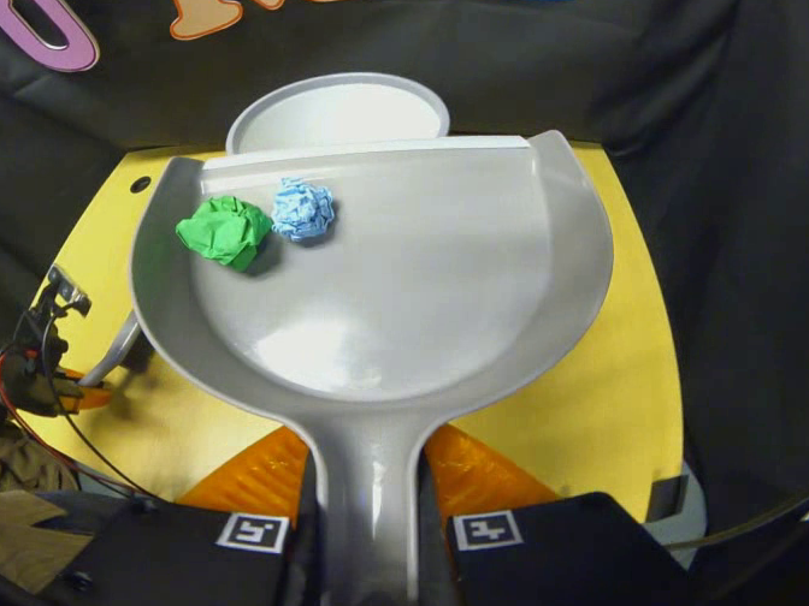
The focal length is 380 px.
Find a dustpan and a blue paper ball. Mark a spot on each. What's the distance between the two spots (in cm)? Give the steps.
Dustpan: at (411, 292), depth ≈ 15.6 cm
Blue paper ball: at (303, 209), depth ≈ 16.9 cm
Gap in the image plane ≈ 6.1 cm
Depth gap = 16.9 − 15.6 = 1.3 cm
Total distance = √(gap in the image plane² + depth gap²) = √(6.1² + 1.3²) = 6.2 cm
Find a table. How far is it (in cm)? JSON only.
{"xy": [615, 388], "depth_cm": 36.1}
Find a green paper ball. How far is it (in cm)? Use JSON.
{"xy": [226, 230], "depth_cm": 16.3}
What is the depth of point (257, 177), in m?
0.188
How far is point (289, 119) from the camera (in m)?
0.423
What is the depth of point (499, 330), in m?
0.145
